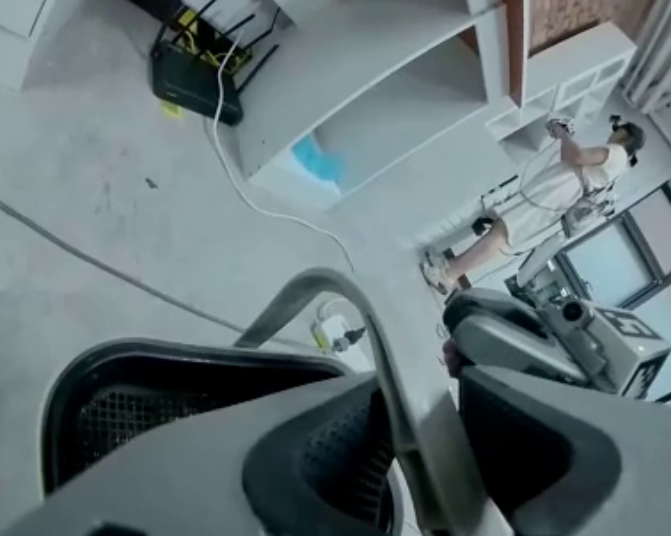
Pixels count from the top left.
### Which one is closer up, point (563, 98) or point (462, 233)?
Point (563, 98)

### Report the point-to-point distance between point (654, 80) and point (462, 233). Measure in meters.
2.407 m

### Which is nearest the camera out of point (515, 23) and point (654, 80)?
Point (515, 23)

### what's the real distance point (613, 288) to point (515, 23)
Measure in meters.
3.014 m

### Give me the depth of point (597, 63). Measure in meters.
0.766 m

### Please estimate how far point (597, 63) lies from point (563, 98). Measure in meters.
0.311 m

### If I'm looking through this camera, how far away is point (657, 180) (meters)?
1.303 m

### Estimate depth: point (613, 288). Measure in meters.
1.820 m

